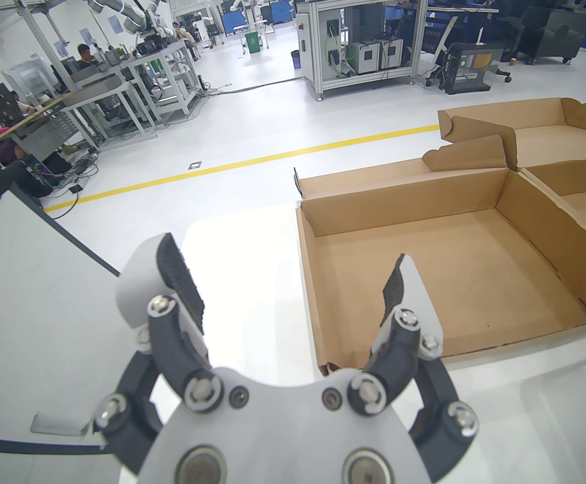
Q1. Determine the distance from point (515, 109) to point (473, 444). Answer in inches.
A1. 25.1 in

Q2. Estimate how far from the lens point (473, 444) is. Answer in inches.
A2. 6.8 in

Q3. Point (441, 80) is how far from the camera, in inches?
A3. 90.1 in

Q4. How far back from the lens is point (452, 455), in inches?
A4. 2.0 in

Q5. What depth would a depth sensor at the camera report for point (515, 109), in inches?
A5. 16.9 in

